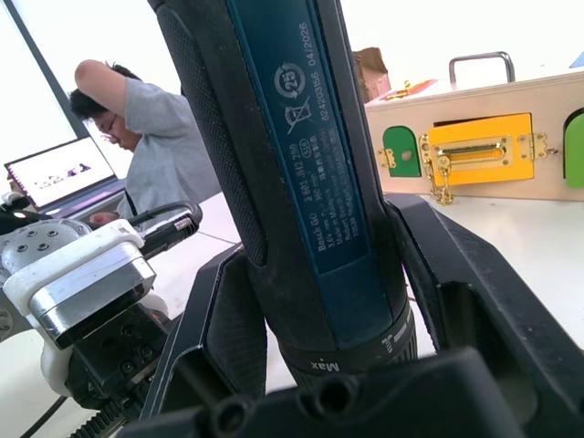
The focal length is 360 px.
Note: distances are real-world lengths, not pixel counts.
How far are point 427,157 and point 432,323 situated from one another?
37.5 centimetres

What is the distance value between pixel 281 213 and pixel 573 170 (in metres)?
0.367

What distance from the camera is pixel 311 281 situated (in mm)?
73

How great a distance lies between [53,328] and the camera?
11.5cm

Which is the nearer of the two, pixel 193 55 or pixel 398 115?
pixel 193 55

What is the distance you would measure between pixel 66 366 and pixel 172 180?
868mm

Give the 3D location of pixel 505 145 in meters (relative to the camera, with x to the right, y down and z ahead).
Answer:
(0.215, -0.071, 0.355)

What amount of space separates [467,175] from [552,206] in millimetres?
86

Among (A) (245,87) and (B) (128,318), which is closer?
(A) (245,87)

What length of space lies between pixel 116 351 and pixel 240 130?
113mm

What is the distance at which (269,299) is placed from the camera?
0.258ft

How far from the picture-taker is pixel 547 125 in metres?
0.329

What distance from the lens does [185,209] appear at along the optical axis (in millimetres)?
176

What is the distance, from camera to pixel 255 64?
2.39 inches

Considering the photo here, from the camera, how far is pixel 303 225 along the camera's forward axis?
6.9cm

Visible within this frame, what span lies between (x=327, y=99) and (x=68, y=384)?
0.157m

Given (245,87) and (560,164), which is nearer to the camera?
(245,87)

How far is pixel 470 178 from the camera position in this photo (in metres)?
0.384

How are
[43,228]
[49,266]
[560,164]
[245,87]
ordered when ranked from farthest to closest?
1. [560,164]
2. [43,228]
3. [49,266]
4. [245,87]

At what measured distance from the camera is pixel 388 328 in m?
0.081

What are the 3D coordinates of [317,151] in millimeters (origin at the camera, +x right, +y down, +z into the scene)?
(5, -12, 66)

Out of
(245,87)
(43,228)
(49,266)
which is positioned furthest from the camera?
(43,228)

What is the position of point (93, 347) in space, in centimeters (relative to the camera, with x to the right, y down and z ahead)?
(-7.4, 4.9, 13.4)
